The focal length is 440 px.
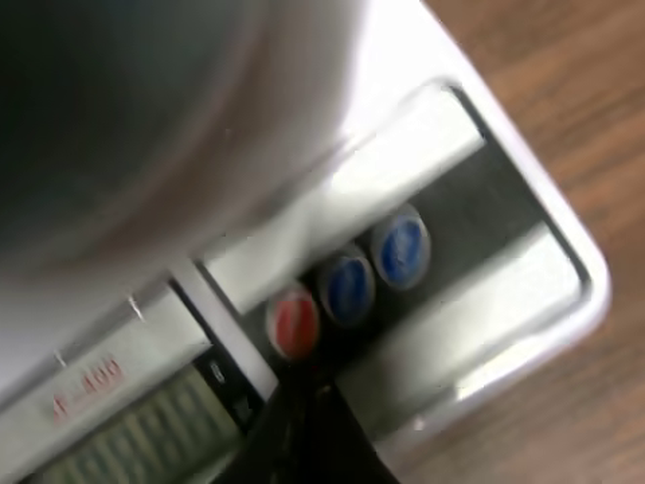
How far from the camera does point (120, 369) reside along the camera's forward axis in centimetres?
9.8

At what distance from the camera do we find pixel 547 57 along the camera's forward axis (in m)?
0.11

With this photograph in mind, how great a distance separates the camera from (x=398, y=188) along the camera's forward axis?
0.09m

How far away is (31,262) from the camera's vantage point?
10.0cm

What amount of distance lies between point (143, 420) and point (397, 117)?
8.8 centimetres

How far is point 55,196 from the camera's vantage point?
0.328 feet

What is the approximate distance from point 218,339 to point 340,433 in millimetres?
40

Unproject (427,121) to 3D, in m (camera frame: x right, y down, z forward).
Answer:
(0.022, -0.025, 0.092)

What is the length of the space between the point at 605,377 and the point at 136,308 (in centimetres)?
11.2

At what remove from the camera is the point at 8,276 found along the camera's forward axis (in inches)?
3.94

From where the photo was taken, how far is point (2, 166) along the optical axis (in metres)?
0.10

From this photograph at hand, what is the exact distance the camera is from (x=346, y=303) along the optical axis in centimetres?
9.5

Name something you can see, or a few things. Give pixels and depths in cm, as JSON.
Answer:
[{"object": "buttons", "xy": [350, 285], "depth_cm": 9.5}, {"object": "display", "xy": [137, 430], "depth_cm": 9.9}]

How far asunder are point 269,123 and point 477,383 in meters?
0.07

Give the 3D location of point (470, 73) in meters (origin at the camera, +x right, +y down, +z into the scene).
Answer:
(0.031, -0.035, 0.091)
